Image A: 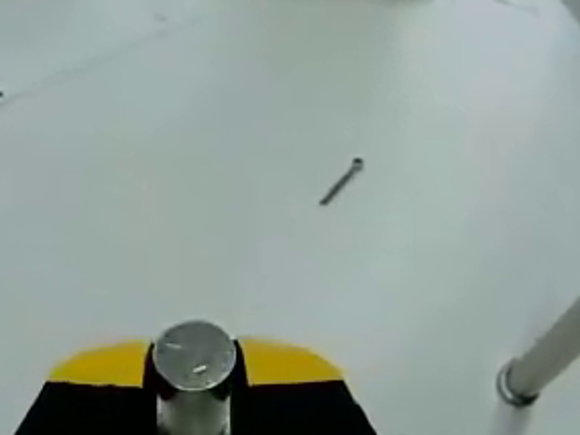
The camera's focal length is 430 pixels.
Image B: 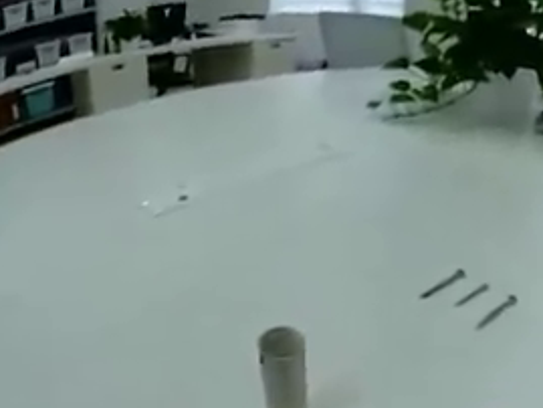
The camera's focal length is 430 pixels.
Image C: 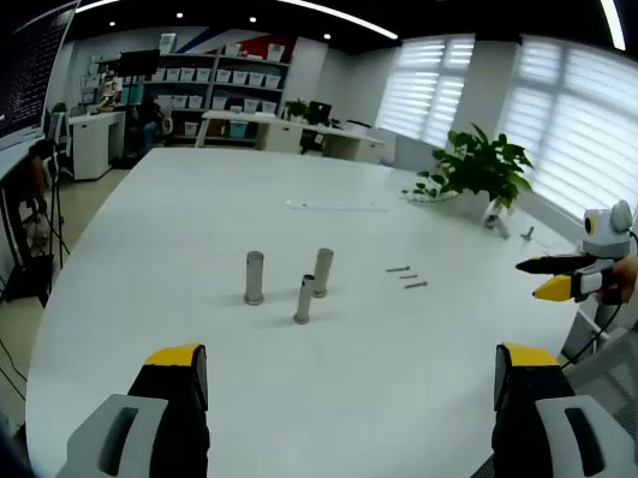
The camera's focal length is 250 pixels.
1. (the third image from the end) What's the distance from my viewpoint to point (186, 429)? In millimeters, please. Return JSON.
{"value_mm": 123}
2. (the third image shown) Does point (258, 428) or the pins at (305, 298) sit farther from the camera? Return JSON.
{"value": "pins at (305, 298)"}
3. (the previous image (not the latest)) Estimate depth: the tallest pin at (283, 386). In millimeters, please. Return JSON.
{"value_mm": 169}
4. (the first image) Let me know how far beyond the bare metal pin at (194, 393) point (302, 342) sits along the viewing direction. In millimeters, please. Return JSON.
{"value_mm": 83}
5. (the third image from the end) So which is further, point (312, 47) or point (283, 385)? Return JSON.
{"value": "point (312, 47)"}
